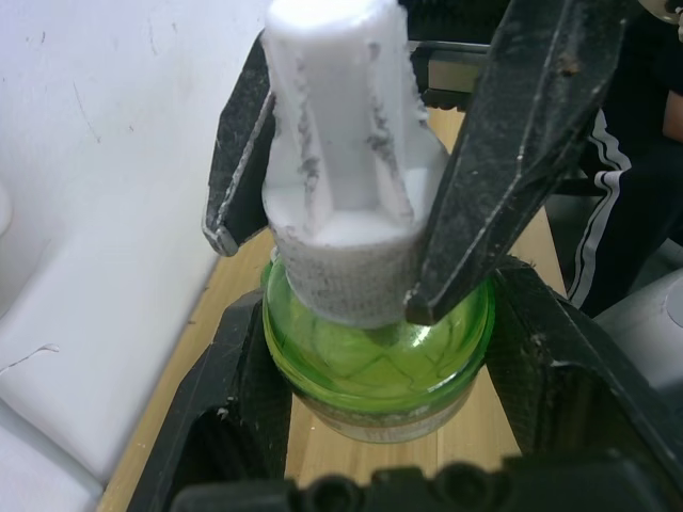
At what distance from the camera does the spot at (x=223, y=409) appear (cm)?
6.1 cm
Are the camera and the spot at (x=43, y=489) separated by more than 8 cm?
yes
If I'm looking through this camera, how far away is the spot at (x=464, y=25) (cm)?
9.2 cm
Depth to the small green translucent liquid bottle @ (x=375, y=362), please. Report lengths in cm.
6.7 cm
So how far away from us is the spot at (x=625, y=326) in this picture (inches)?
12.5 in
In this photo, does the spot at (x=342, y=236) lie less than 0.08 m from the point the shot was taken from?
yes
